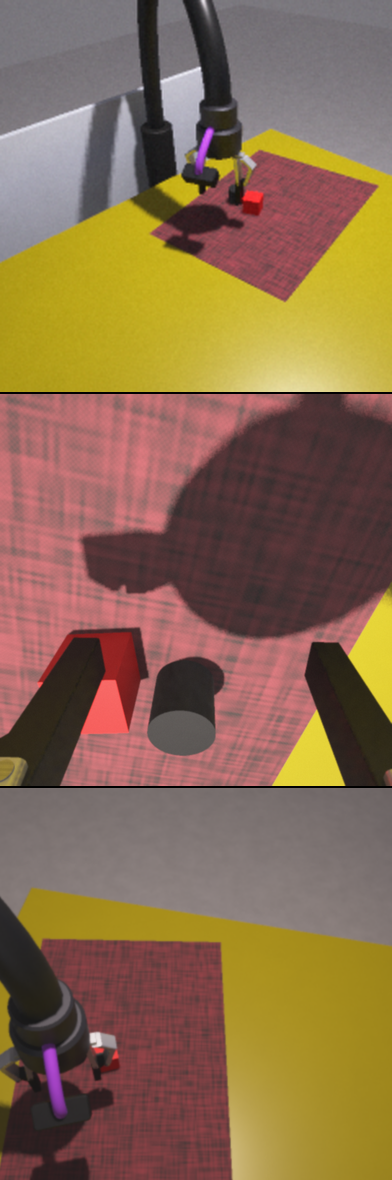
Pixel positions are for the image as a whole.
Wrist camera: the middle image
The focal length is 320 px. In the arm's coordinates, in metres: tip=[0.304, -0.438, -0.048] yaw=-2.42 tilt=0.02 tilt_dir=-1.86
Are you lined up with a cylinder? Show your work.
Cylinder: pixel (183, 709)
Spot straight below the gripper: (204, 590)
Gap right in the image ≈ -0.009 m
Gap up in the image ≈ -0.044 m
Image right, in the arm's axes = (cos(yaw), sin(yaw)) = (cos(-2.42), sin(-2.42)) = (-0.751, -0.661)
Image up, in the arm's axes = (-sin(yaw), cos(yaw)) = (0.661, -0.751)
Move = gap right × image right + gap up × image up = -0.009 × (-0.751, -0.661) + (-0.044) × (0.661, -0.751) = (-0.022, 0.039) m
Goal = tip + move = (0.304, -0.438) + (-0.022, 0.039) = (0.282, -0.399) m
Length of the move = √((-0.022)² + 0.039²) = 0.045 m
Lined up (within 0.02 m)? 0.045 ≥ 0.02, so no
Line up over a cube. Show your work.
Cube: pixel (113, 685)
Spot straight below the gripper: (204, 590)
Gap right in the image ≈ -0.039 m
Gap up in the image ≈ -0.029 m
Image right, in the arm's axes = (cos(yaw), sin(yaw)) = (cos(-2.42), sin(-2.42)) = (-0.751, -0.661)
Image up, in the arm's axes = (-sin(yaw), cos(yaw)) = (0.661, -0.751)
Move = gap right × image right + gap up × image up = -0.039 × (-0.751, -0.661) + (-0.029) × (0.661, -0.751) = (0.010, 0.048) m
Goal = tip + move = (0.304, -0.438) + (0.010, 0.048) = (0.314, -0.390) m
Length of the move = √(0.010² + 0.048²) = 0.049 m
Lined up already (within 0.02 m)? 0.049 ≥ 0.02, so no
